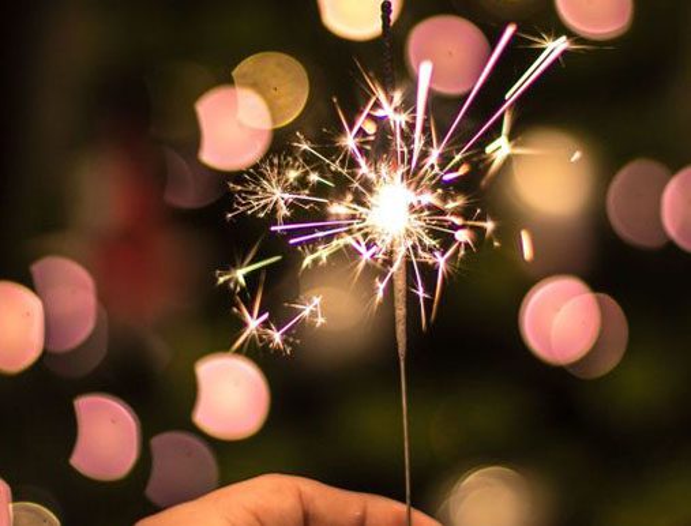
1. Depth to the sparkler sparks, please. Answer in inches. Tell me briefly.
About 11.2 inches.
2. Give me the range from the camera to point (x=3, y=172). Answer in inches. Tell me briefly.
Maybe 11.9 inches.
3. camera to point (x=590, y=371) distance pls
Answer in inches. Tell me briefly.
12.1 inches.
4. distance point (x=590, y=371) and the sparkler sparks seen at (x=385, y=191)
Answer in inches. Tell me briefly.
Looks like 3.1 inches.
